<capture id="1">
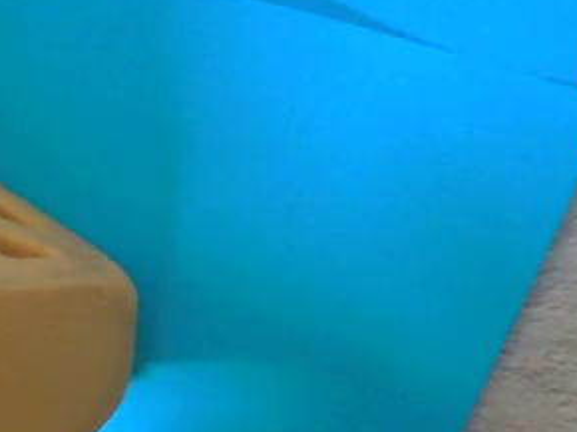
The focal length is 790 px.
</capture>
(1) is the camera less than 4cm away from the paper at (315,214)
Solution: No.
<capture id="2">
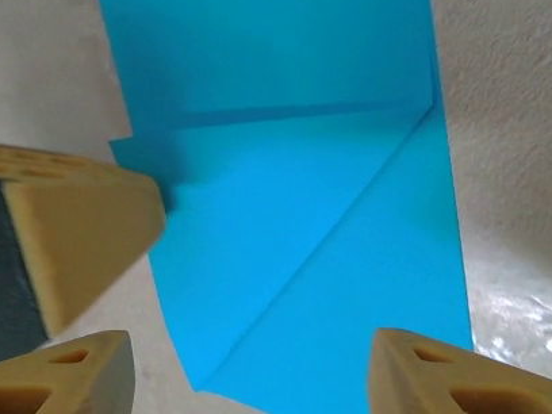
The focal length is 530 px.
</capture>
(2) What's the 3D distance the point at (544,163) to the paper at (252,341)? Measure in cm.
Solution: 10.2
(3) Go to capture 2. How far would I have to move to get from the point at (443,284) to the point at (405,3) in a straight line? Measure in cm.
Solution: 6.0
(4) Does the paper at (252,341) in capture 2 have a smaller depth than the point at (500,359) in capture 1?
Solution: No.
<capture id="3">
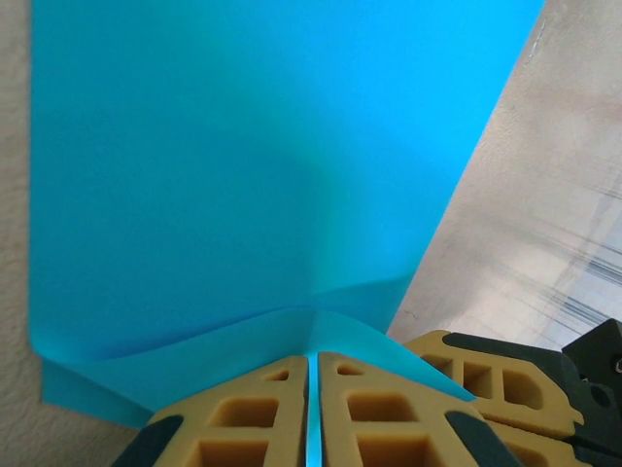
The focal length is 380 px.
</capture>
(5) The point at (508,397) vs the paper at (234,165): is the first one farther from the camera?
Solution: Yes.
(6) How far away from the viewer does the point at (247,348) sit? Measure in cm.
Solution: 7.6
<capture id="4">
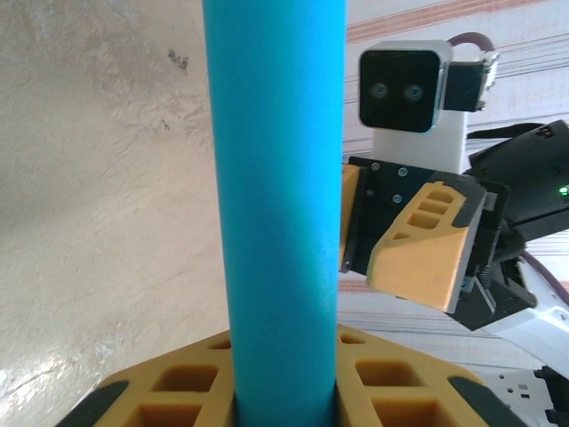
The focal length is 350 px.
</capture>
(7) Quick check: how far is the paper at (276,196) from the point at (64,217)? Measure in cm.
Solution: 23.0
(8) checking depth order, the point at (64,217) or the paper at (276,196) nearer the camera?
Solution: paper at (276,196)
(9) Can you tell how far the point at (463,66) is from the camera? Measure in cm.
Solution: 16.1
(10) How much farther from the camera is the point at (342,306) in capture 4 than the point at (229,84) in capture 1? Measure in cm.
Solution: 75.6
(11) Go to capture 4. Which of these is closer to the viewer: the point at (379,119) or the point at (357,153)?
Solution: point at (379,119)
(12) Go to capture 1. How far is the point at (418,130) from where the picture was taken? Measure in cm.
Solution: 6.8
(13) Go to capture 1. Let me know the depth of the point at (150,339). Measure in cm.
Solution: 8.2
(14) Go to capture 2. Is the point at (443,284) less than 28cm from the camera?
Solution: Yes.
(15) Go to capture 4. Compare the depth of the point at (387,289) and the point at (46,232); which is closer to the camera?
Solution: point at (387,289)
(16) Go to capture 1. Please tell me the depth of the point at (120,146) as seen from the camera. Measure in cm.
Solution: 8.0
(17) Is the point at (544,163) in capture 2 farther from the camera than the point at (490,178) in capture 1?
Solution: Yes.
